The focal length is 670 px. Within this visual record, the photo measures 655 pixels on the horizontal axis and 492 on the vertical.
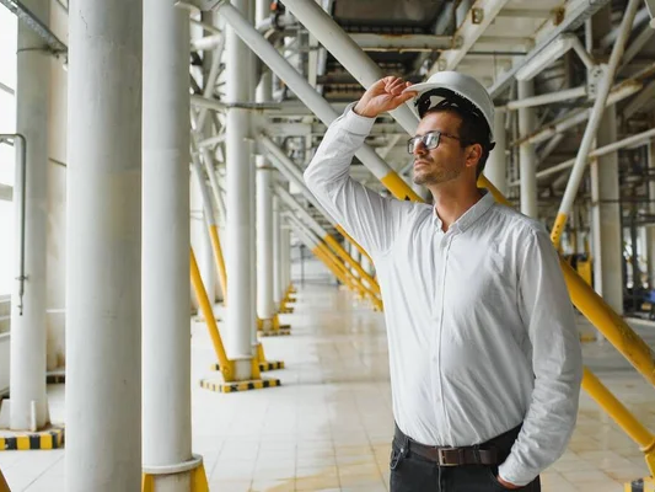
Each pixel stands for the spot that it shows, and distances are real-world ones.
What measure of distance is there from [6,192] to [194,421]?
452 cm

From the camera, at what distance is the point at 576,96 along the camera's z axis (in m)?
8.96

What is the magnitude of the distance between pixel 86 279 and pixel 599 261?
17307 mm

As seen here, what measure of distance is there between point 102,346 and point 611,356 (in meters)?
10.8

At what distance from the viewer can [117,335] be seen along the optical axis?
10.2ft

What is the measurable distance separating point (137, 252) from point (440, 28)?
21.6 ft

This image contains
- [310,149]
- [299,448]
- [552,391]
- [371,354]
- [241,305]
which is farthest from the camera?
[310,149]

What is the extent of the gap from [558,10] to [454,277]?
6482 mm

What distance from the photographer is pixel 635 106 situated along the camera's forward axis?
18.9 metres

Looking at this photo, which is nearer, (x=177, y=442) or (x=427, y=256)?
(x=427, y=256)

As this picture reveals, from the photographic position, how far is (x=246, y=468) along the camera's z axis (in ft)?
19.6

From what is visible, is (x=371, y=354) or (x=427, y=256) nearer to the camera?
(x=427, y=256)

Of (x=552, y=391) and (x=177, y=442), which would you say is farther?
(x=177, y=442)

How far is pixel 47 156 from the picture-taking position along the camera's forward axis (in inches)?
279

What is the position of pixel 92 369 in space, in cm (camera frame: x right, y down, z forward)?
(-107, 57, 308)

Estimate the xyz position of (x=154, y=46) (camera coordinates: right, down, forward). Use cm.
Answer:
(-128, -147, 496)

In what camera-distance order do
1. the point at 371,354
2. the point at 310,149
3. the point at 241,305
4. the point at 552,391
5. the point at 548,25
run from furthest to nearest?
the point at 310,149, the point at 371,354, the point at 241,305, the point at 548,25, the point at 552,391

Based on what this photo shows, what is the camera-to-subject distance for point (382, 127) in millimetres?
11083

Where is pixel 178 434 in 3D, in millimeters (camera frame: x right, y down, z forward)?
(-1018, 1292, 4599)

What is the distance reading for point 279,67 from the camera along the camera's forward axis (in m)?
4.89

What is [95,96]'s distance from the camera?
3027 millimetres

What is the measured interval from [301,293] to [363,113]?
125 feet

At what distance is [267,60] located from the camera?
4980mm
